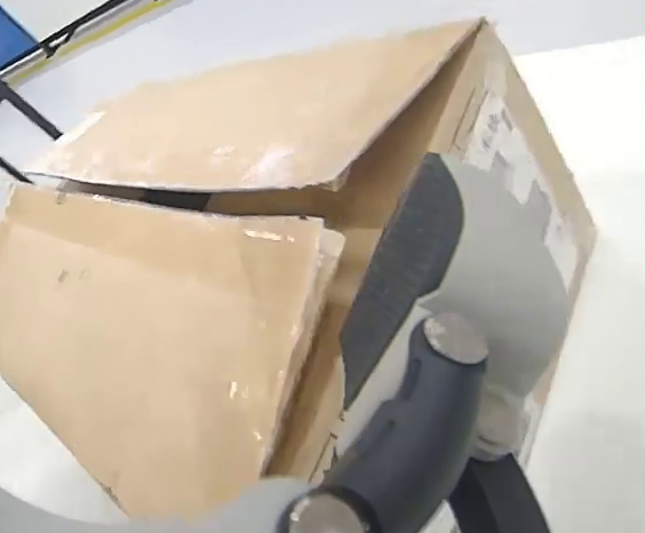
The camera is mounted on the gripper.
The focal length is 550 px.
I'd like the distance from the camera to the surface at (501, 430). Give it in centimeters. 9.2 cm.
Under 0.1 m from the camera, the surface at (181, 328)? No.
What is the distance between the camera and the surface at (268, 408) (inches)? 7.5 in.
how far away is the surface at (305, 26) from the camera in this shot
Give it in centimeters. 186.7 cm.
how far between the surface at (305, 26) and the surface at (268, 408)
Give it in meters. 1.872 m.
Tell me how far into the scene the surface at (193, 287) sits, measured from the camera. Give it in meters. 0.227 m.
